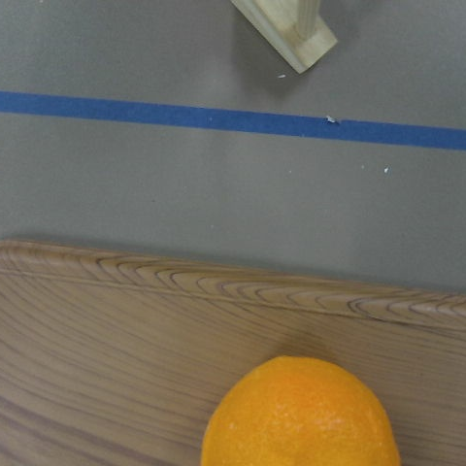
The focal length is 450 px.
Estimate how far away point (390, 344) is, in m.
0.20
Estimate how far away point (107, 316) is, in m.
0.20
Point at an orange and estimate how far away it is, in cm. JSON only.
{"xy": [299, 412], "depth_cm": 15.3}
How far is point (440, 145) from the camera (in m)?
0.22
